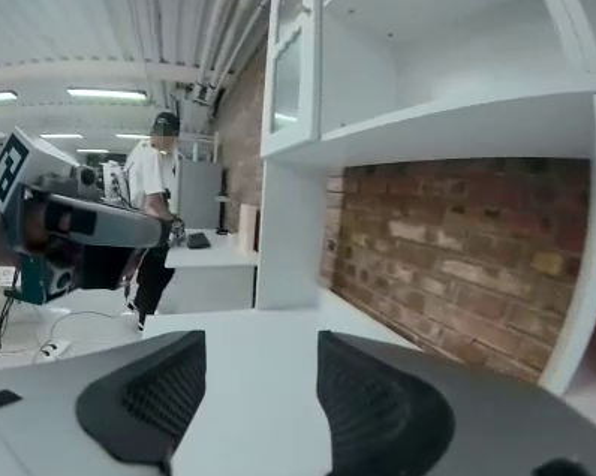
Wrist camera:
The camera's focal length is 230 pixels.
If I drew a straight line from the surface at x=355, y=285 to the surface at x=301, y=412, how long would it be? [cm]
47.2 centimetres

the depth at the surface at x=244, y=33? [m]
1.440 metres

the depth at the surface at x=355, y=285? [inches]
31.1 inches

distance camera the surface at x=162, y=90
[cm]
289.5 centimetres

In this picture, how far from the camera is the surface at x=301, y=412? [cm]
39.7 centimetres

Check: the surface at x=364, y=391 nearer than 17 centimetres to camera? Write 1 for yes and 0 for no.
1

